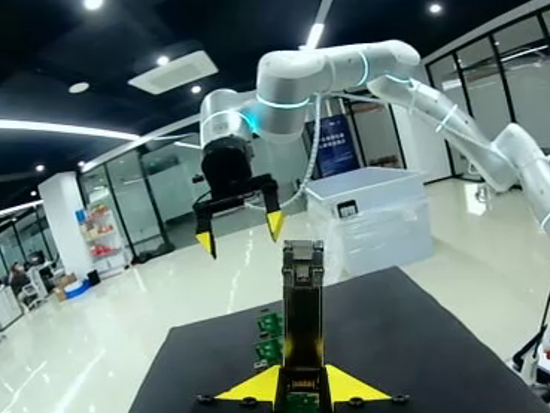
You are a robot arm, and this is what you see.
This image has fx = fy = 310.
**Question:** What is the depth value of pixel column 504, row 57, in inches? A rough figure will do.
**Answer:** Approx. 123 in.

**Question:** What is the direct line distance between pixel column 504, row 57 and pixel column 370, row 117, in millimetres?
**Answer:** Approx. 2835 mm.

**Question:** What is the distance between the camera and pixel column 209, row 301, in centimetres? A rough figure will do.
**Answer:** Approx. 303 cm.

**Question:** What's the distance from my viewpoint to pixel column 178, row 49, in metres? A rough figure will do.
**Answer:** Approx. 3.13 m.

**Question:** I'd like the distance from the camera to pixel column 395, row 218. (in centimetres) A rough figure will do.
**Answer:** Approx. 252 cm.

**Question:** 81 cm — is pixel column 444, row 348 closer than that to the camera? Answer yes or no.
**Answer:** Yes.

